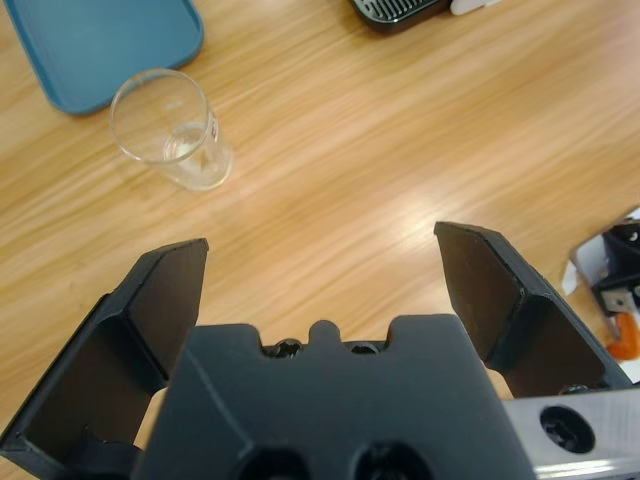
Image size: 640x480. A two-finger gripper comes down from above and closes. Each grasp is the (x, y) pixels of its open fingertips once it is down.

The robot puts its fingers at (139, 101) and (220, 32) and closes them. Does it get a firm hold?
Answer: No

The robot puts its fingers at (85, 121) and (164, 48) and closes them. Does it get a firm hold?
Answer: No

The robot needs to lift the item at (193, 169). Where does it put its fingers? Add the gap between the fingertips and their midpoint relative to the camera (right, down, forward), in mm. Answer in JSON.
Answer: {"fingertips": [[126, 163], [204, 84]], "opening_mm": 90, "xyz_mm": [-129, -109, 238]}

